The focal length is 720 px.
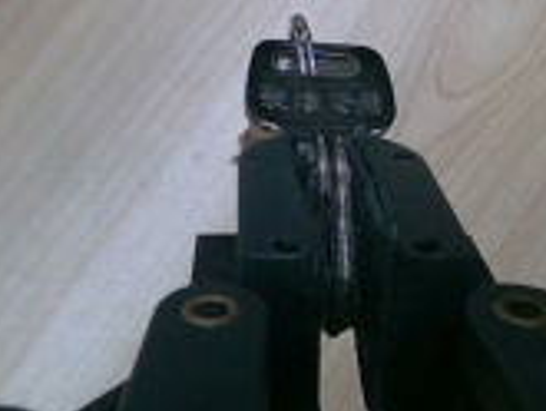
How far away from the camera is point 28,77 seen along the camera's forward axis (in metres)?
0.220

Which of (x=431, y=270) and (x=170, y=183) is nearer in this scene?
(x=431, y=270)

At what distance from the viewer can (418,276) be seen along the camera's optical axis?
80 mm

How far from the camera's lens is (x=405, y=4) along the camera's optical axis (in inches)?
8.71

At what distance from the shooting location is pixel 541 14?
0.723ft

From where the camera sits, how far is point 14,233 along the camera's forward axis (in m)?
0.216

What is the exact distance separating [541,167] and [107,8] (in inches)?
5.58

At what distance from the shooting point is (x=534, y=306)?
0.246 ft

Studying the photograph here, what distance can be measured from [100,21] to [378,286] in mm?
165

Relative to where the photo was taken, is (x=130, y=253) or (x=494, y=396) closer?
(x=494, y=396)

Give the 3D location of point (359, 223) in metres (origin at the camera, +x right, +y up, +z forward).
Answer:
(0.012, -0.002, 0.098)

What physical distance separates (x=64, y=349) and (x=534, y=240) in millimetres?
142

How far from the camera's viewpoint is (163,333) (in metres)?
0.070

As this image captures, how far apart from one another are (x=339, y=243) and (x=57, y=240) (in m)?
0.135

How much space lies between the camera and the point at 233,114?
0.219 metres

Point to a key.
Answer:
(319, 84)

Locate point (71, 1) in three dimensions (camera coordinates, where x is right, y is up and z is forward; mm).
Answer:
(-64, 65, 222)
